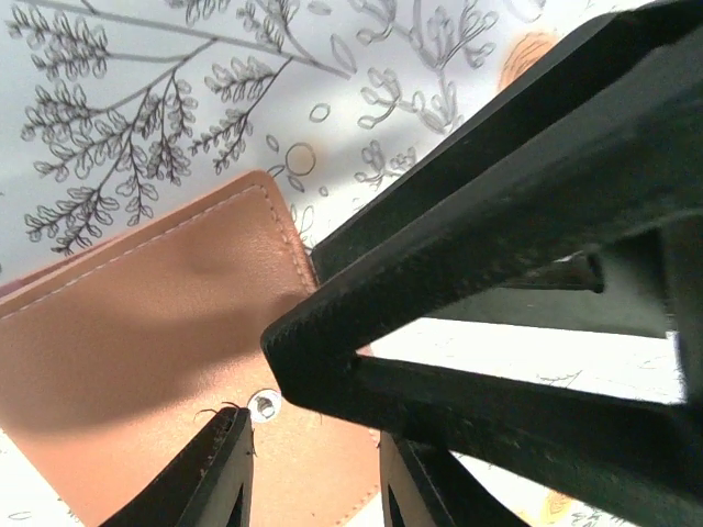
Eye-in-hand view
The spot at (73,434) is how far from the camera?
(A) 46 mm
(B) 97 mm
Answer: (B) 97 mm
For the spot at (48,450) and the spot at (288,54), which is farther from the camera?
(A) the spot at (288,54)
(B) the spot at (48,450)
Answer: (A) the spot at (288,54)
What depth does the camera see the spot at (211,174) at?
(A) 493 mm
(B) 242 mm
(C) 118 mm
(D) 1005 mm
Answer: (C) 118 mm
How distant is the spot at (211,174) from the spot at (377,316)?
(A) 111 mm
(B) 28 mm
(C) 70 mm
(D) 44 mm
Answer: (C) 70 mm
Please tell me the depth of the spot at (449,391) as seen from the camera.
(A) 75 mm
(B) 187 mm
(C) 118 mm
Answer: (A) 75 mm
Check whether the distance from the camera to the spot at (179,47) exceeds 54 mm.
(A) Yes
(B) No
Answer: (A) Yes
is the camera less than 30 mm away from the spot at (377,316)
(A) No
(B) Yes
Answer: (A) No
